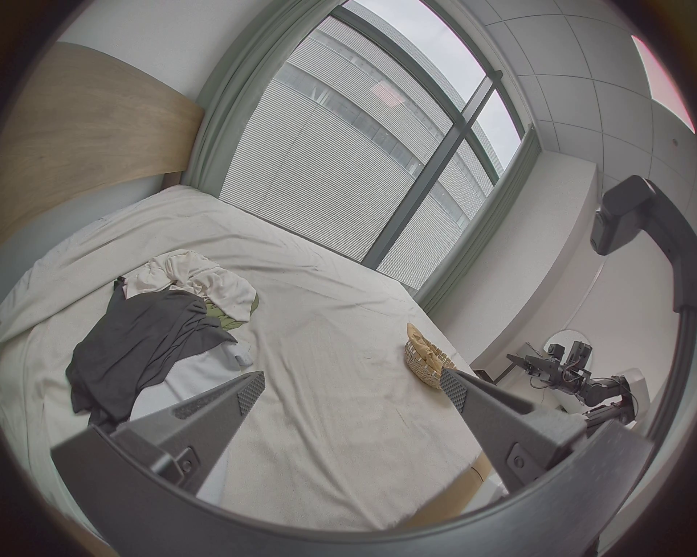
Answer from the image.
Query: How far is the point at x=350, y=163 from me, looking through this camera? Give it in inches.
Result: Looks like 49.8 in.
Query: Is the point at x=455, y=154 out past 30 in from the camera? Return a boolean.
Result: true
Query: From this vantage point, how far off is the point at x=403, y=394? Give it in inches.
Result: That's 20.9 in.
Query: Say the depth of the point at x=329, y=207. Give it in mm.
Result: About 1391 mm.
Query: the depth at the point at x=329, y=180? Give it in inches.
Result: 50.6 in.
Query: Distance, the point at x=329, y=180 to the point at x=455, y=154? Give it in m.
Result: That's roughly 1.185 m.
